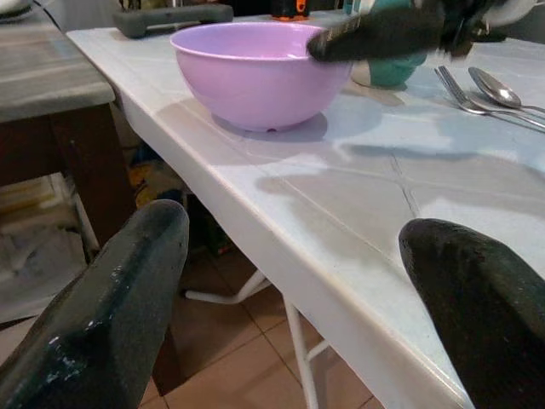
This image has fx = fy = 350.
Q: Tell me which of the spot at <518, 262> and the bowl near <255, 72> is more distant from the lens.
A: bowl near <255, 72>
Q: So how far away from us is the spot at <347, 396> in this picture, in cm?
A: 81.8
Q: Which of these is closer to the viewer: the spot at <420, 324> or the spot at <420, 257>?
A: spot at <420, 257>
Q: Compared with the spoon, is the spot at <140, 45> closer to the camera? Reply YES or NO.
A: NO.
